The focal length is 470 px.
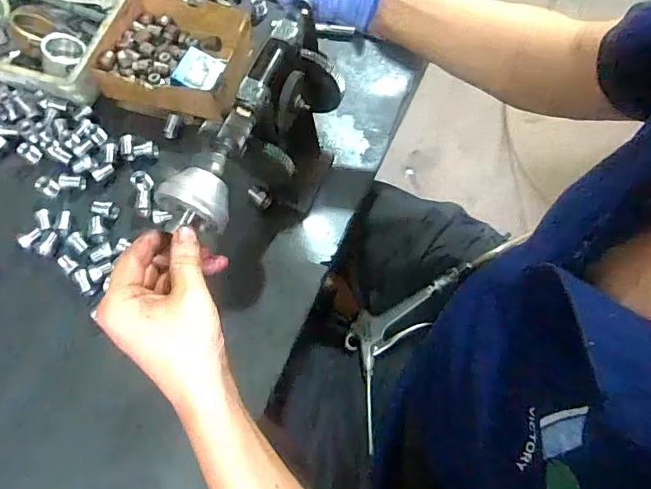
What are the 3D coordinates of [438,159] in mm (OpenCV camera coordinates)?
(298, -225, 1248)

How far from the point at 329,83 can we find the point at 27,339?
1.283ft

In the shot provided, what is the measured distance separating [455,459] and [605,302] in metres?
0.28

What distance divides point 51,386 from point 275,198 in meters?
0.29

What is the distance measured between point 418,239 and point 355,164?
0.14 metres

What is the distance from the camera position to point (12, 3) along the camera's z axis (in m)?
0.61

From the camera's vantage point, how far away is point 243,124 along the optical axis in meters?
0.35

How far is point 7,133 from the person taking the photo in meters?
0.54

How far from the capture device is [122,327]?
27.7 cm

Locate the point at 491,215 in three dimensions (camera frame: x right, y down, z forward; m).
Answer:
(0.427, -0.075, 1.224)

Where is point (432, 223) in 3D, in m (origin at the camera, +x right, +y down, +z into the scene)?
(0.137, -0.028, 0.607)

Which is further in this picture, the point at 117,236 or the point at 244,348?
the point at 117,236

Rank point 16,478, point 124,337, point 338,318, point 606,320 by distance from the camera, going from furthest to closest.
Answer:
point 338,318, point 16,478, point 124,337, point 606,320

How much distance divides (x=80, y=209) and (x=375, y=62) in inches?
15.69

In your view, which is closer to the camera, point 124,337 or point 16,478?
point 124,337

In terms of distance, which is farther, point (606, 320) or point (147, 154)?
point (147, 154)

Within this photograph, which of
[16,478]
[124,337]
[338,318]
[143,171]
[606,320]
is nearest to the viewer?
[606,320]

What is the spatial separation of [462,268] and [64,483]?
18.74 inches

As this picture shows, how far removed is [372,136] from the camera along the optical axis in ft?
1.81

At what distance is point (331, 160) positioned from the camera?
20.99 inches

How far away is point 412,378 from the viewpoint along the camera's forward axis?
520mm

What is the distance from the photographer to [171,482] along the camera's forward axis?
0.41 m

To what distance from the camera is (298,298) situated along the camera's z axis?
1.542ft
